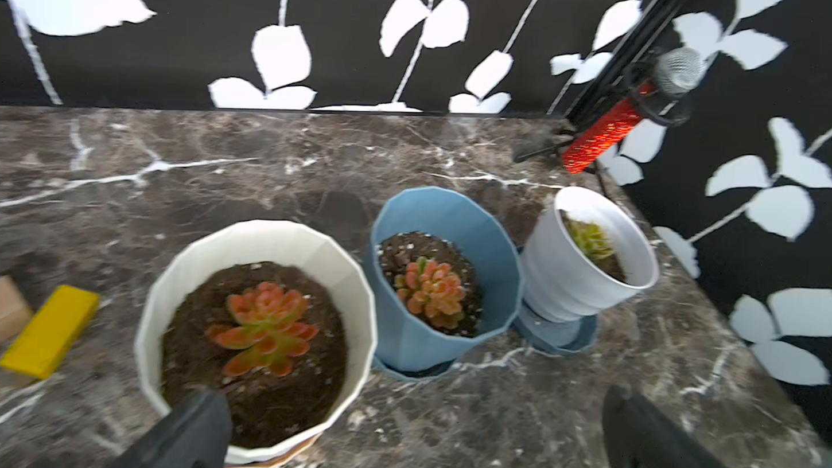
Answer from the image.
[request] So how far away from us is the yellow block in this picture? In cm, please. Reply in plain English.
[reply] The yellow block sits 27.6 centimeters from the camera.
[request] So how far away from us is the small white pot near (571, 291) in this picture? In cm, please. Reply in plain English.
[reply] The small white pot near (571, 291) sits 41.3 centimeters from the camera.
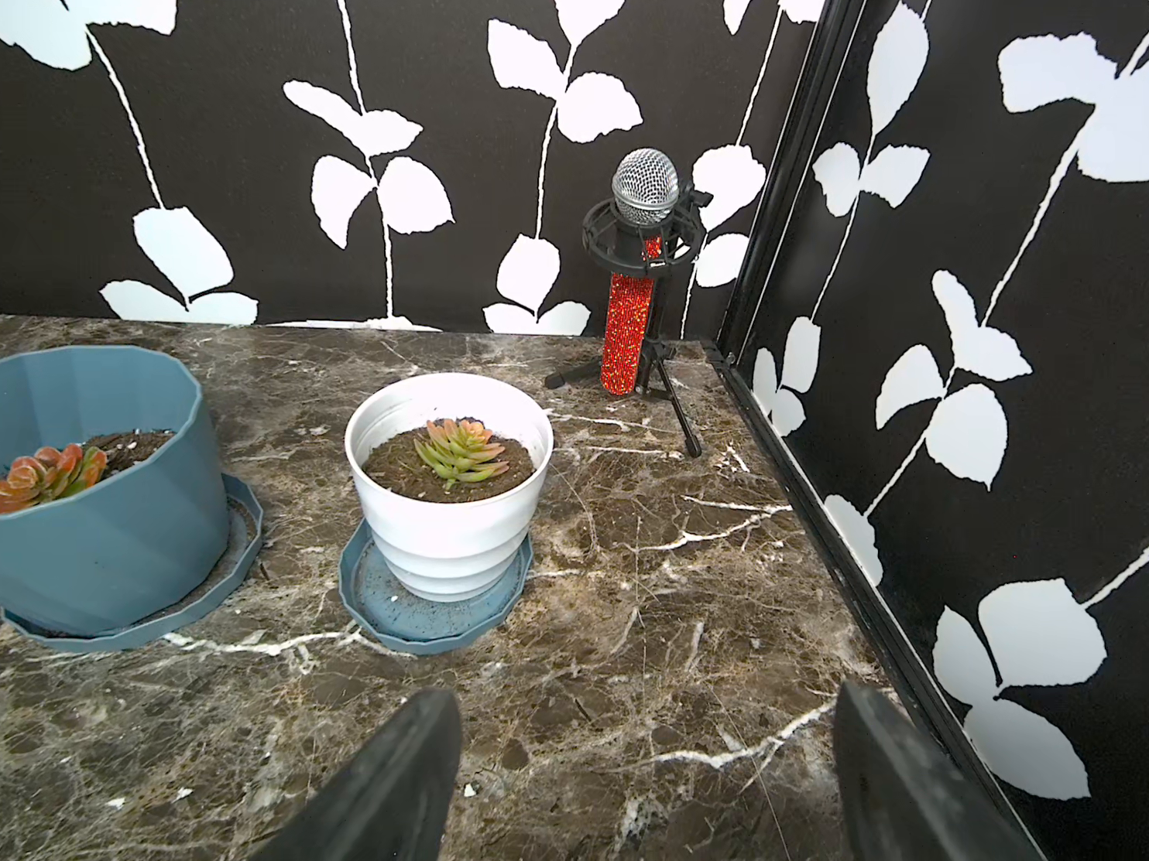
[request] So how far away from us is the blue saucer near (422, 626) in this picture? In cm, please. Reply in plain English.
[reply] The blue saucer near (422, 626) sits 36.8 centimeters from the camera.
[request] So how far away from us is the white pot near (447, 546) in this picture? In cm, please. Reply in plain English.
[reply] The white pot near (447, 546) sits 32.3 centimeters from the camera.
